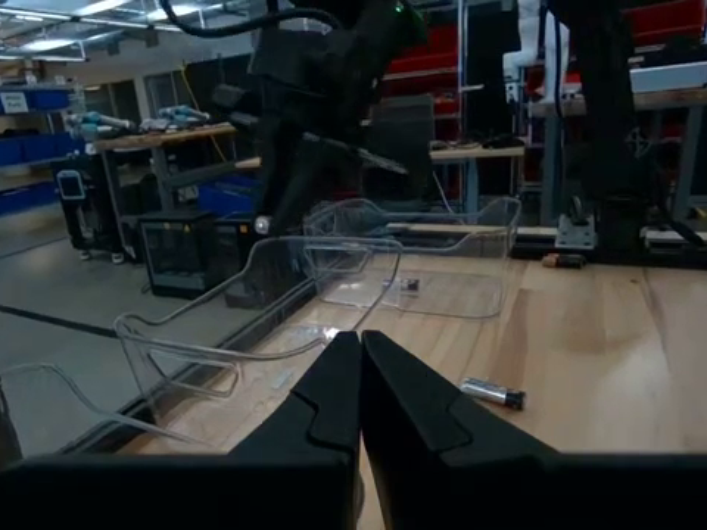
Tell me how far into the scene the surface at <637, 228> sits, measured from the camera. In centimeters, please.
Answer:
~67 cm
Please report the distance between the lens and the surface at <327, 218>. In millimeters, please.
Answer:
~667 mm
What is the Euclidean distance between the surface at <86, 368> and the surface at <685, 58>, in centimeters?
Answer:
~307 cm
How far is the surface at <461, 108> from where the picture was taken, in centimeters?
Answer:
~351 cm
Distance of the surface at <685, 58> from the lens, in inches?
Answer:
~87 in
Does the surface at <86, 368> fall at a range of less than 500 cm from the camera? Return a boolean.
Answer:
true
